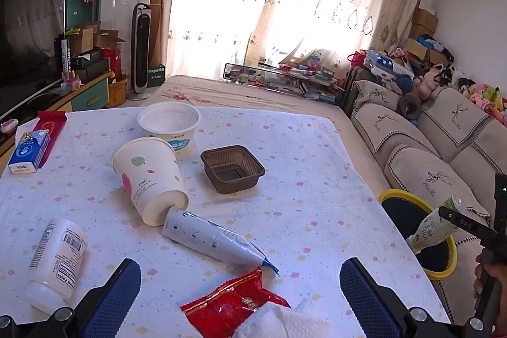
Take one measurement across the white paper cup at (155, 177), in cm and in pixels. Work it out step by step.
Real size ≈ 6.1 cm
Edge pixels: (126, 192), (178, 166)
Size in the image = √((178 − 126)² + (192 − 166)²) = 58 px
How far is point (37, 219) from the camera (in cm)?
22.3
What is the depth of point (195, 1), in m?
2.008
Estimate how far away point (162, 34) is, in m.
2.184
